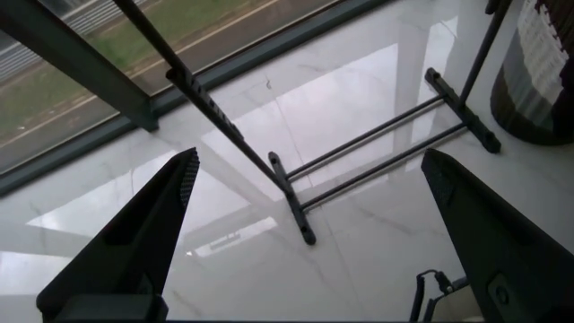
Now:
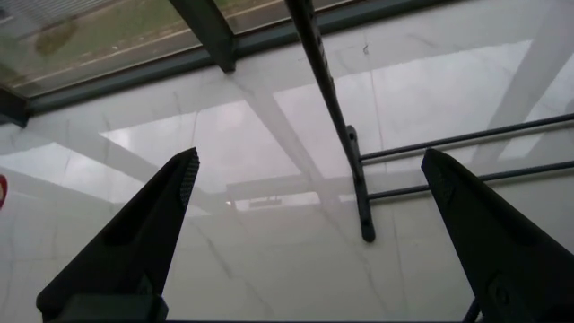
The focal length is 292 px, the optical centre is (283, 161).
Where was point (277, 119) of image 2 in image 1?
[209, 162]
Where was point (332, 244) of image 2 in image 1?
[285, 256]
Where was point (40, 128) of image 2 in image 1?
out of view
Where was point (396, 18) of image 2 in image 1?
[285, 53]
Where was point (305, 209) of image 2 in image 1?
[254, 233]
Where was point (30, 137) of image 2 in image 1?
out of view
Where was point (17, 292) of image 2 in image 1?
out of view
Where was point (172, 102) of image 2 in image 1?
[104, 171]
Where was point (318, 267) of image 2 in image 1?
[279, 279]
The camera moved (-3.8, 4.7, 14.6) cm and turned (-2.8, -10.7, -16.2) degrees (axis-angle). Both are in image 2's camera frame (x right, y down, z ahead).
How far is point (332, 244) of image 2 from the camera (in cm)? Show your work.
In image 1: (285, 256)
Lens distortion: small
With the camera's turn undone = (285, 256) rotated by (2.8, 10.7, 16.2) degrees = (314, 246)
Shift in x = 314 - 332 = -18 px
Pixels from centre = 314 - 283 = 31 px
Depth = (focal length * move right - pixels from centre * move ahead) / shift = (292 * (-3.8) - 31 * 14.6) / (-18) = (-1109.6 - 452.6) / (-18) = -1562.2 / (-18) = 86.8 cm
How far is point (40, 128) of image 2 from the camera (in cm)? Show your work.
In image 1: out of view, so can't triangulate
Estimated depth ≈ 148.2 cm
